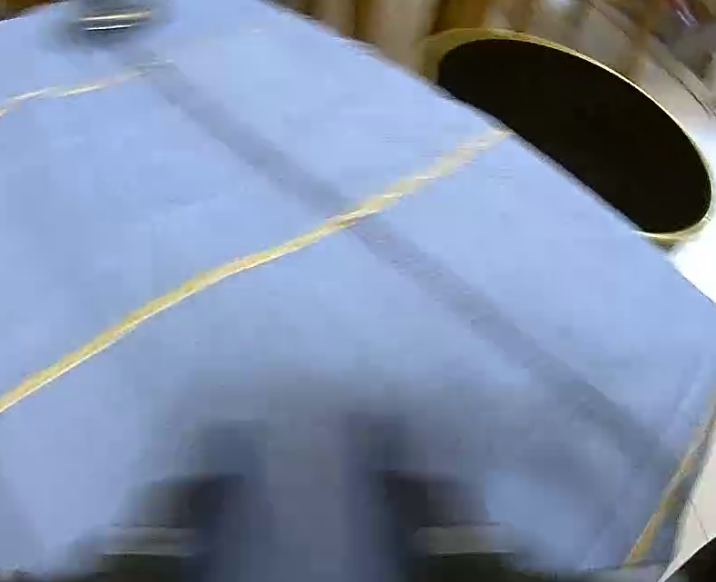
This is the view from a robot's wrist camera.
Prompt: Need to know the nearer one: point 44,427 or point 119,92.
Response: Point 44,427

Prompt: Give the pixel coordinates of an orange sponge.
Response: I don't see an orange sponge.

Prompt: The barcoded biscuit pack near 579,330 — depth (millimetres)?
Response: No barcoded biscuit pack in view, so I can't say.

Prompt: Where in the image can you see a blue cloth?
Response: 114,252

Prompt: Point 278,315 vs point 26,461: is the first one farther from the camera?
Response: Yes

